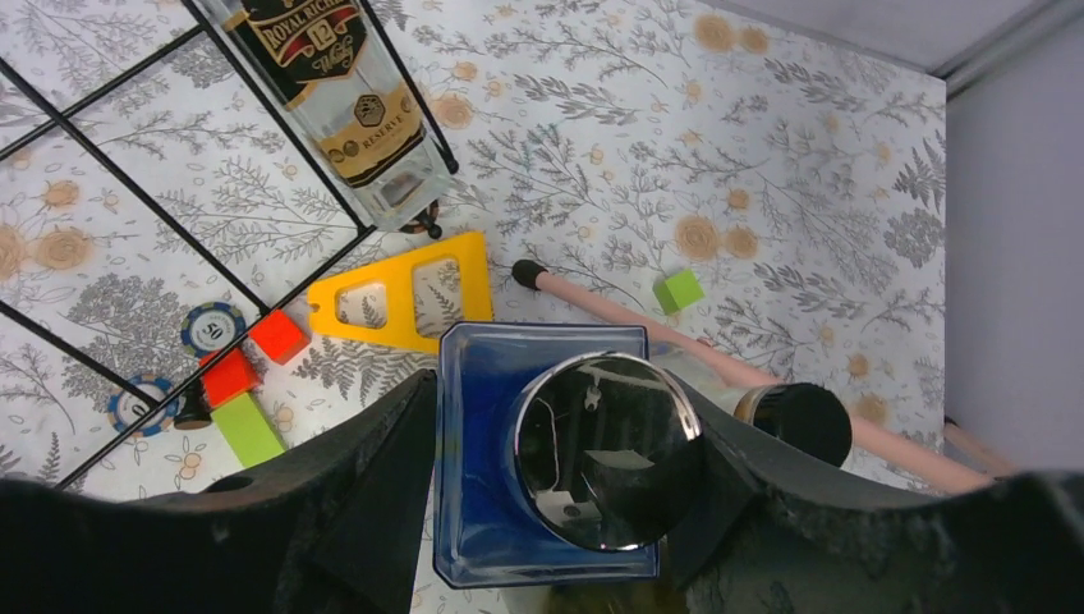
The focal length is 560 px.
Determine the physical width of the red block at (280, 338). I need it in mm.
31

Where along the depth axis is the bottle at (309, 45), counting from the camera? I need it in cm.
29.0

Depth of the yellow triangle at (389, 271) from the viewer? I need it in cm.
38.7

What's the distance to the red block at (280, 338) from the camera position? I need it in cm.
35.6

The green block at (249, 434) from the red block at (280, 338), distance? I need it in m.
0.064

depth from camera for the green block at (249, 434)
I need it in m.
0.352

